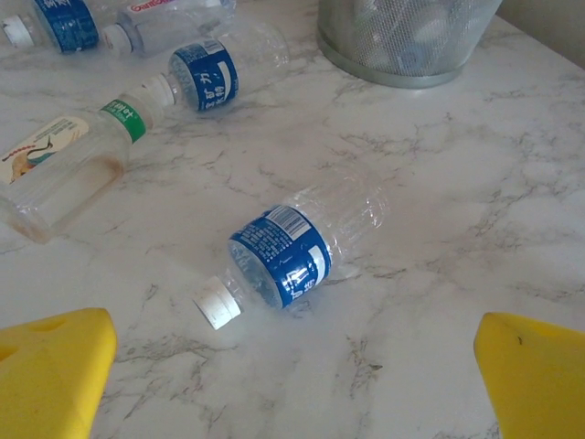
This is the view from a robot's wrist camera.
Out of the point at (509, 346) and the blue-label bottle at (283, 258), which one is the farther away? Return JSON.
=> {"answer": "blue-label bottle at (283, 258)"}
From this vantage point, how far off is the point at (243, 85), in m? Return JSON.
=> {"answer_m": 0.425}
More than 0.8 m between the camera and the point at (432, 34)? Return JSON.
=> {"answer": false}
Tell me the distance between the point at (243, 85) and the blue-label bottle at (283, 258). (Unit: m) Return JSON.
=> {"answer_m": 0.272}
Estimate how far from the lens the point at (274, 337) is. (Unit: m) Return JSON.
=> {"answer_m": 0.257}
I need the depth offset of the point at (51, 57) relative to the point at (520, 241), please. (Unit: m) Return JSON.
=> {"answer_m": 0.114}
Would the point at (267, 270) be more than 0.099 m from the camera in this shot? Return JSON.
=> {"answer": true}
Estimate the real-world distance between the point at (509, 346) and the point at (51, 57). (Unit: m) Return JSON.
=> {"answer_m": 0.547}
